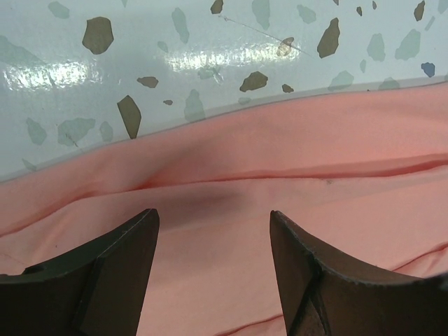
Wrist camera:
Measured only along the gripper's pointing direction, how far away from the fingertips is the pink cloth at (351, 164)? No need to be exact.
0.06 m.
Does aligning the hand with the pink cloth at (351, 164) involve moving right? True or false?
True.
